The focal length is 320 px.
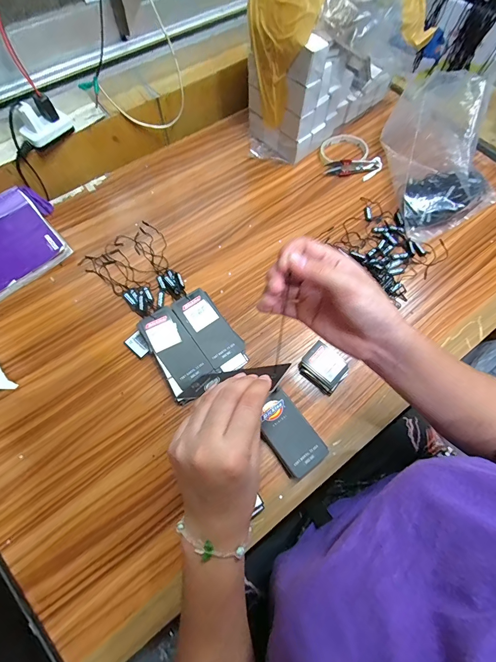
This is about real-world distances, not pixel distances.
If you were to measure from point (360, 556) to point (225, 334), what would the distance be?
0.934ft

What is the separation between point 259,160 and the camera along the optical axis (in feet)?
1.931

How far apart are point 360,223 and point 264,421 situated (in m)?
0.371

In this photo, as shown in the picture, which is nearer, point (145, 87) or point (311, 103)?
point (311, 103)

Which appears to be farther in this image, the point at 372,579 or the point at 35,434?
the point at 35,434

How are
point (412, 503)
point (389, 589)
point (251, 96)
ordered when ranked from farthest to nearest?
point (251, 96)
point (412, 503)
point (389, 589)

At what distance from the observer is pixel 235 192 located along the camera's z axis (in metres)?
0.570

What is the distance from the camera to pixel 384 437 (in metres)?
0.487

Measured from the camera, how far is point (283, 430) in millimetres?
385

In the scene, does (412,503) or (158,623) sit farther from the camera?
(158,623)

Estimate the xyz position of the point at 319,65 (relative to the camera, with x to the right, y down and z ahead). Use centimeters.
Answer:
(10.3, -38.3, 46.0)

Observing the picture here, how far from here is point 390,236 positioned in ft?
1.719

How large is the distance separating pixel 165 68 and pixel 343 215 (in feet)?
1.345

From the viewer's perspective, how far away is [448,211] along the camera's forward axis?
0.520 meters

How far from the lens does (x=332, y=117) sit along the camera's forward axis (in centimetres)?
58.7

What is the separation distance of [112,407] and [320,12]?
578 millimetres

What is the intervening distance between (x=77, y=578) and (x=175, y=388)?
22.3 centimetres

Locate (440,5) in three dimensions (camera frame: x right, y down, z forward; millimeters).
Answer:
(342, -579, 567)

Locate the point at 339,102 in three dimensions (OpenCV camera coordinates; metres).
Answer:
(0.168, -0.416, 0.581)

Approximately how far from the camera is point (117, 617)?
1.069 ft

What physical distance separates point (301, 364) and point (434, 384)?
0.571ft

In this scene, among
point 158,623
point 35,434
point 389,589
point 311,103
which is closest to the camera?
point 389,589

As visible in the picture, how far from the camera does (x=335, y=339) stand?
0.280 meters
